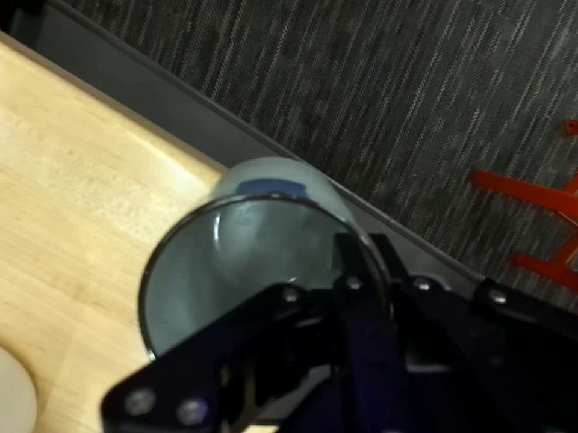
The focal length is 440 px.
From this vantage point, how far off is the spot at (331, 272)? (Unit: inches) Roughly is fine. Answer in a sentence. The spot at (331, 272) sits 8 in from the camera.
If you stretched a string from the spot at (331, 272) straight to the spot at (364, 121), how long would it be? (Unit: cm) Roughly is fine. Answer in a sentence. Measured in 3D, the distance from the spot at (331, 272) to the spot at (364, 121) is 107 cm.
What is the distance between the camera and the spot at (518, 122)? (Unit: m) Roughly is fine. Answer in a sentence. The camera sees the spot at (518, 122) at a depth of 1.23 m.
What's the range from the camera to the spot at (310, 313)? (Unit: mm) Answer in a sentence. The camera is separated from the spot at (310, 313) by 118 mm.
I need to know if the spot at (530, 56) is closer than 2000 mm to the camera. Yes
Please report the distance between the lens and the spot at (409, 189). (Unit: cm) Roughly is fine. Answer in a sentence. Relative to the camera, the spot at (409, 189) sits at a depth of 126 cm.
